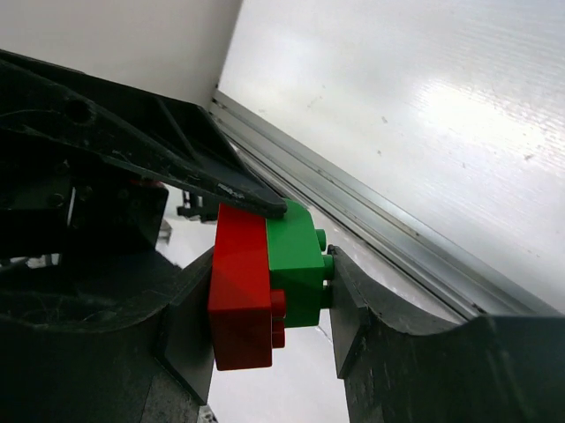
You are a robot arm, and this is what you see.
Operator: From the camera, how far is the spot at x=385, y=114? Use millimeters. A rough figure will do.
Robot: 430 mm.
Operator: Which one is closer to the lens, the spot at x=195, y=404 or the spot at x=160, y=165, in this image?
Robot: The spot at x=195, y=404.
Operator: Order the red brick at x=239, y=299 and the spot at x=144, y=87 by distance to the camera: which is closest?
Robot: The red brick at x=239, y=299.
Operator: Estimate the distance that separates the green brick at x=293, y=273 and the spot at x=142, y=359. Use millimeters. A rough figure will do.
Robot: 58 mm.
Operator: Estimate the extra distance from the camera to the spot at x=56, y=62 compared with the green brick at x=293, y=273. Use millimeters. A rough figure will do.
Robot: 451 mm.
